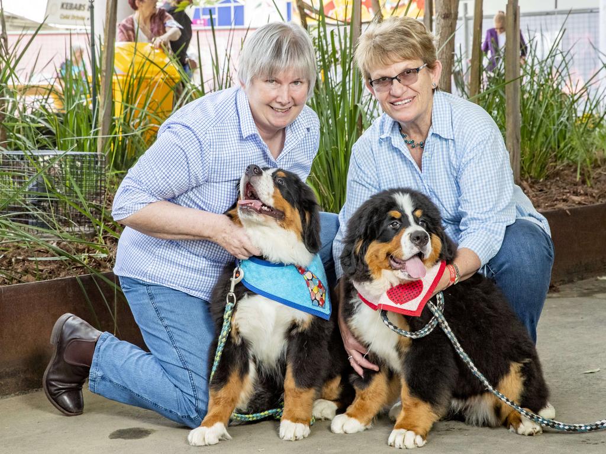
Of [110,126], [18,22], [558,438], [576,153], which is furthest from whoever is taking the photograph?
[18,22]

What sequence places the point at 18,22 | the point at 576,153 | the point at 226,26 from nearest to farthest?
the point at 576,153 < the point at 18,22 < the point at 226,26

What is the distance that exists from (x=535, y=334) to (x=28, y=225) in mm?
2519

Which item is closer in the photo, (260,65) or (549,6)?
(260,65)

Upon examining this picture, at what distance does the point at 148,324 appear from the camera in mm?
2949

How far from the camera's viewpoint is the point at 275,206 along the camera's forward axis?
8.84 feet

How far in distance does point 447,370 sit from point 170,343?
110 centimetres

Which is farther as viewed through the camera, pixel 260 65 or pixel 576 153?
pixel 576 153

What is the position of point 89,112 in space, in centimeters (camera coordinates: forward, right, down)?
(493, -147, -79)

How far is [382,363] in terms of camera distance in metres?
2.72

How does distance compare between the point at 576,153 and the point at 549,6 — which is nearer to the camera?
the point at 576,153

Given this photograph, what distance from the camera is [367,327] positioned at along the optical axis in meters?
2.68

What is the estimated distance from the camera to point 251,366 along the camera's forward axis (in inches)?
107

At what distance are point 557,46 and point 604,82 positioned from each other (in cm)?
521

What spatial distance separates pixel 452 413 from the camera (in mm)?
2799

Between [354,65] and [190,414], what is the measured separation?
2.35 meters

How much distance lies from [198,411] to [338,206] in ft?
6.34

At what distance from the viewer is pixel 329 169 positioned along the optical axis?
14.4 ft

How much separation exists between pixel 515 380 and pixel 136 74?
3463mm

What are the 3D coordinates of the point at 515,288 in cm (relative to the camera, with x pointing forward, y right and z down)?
(289, 85, 25)

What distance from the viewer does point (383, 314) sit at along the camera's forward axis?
263 cm

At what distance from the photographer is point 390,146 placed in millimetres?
3104

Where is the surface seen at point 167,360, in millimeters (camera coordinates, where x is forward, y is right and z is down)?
(2879, -541, 534)
